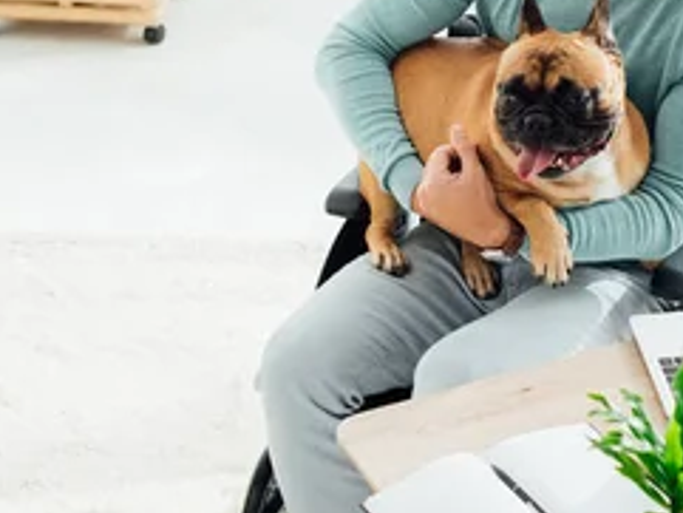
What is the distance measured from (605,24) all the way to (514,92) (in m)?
0.13

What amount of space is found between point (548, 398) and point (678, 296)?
320mm

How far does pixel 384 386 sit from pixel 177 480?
65 cm

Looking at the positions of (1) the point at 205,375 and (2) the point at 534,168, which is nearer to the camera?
(2) the point at 534,168

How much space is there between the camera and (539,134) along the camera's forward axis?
2114mm

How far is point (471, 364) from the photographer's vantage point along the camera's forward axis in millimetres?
2218

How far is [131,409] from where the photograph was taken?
3048mm

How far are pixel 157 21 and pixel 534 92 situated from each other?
2.11 meters

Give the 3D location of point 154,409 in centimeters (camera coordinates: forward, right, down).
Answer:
(305, -28, 23)

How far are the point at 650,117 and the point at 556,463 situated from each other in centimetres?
63

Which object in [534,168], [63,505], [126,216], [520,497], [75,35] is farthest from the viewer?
[75,35]

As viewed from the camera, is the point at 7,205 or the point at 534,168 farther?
the point at 7,205

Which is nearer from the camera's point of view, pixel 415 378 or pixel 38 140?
pixel 415 378

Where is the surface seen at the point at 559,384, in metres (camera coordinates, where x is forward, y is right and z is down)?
(1.99, 0.21, 0.12)

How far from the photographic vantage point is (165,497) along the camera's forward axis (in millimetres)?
2875

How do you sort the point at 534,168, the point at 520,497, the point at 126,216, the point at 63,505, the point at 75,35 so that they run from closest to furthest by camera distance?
the point at 520,497
the point at 534,168
the point at 63,505
the point at 126,216
the point at 75,35

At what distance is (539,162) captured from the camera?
7.05 ft

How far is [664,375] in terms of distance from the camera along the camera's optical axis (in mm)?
1973

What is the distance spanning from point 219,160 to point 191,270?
0.40m

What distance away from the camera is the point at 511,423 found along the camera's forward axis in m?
1.94

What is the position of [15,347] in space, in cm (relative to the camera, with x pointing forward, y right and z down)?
(318, -50, 14)

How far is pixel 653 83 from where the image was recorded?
2331 millimetres

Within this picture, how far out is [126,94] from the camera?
12.9 ft
